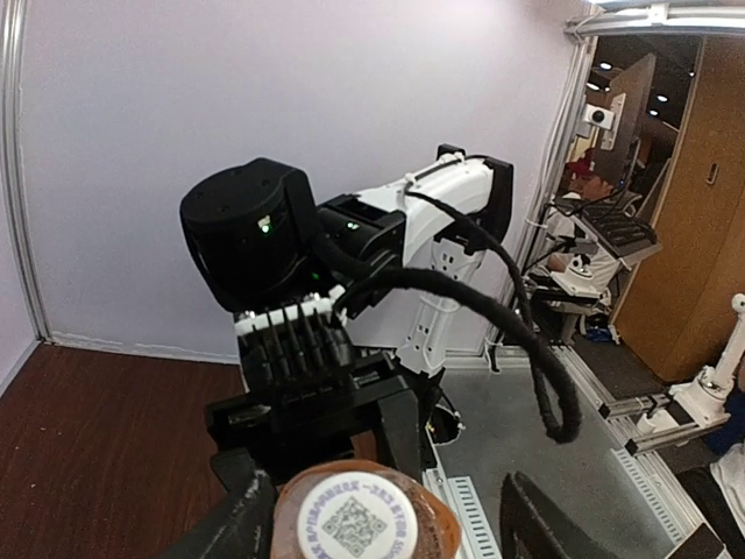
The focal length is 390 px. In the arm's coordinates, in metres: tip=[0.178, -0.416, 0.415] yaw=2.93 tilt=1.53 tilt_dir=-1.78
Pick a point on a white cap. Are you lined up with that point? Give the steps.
White cap: at (355, 524)
Going straight down, the gripper lands: below the image
Offset right in the image ≈ -0.008 m
Offset up in the image ≈ -0.015 m, after correcting for the viewing angle (in raw pixels, the point is above the landing spot)
Image right, in the arm's axes = (cos(yaw), sin(yaw)) = (cos(2.93), sin(2.93)) = (-0.978, 0.210)
Image up, in the arm's axes = (-sin(yaw), cos(yaw)) = (-0.210, -0.978)
Move = offset right · image right + offset up · image up = -0.008 · (-0.978, 0.210) + (-0.015) · (-0.210, -0.978) = (0.011, 0.013) m
New position = tip + move = (0.178, -0.416) + (0.011, 0.013) = (0.189, -0.403) m
Length of the move = √(0.011² + 0.013²) = 0.017 m
Lined up (within 0.02 m)? 0.017 < 0.02, so yes
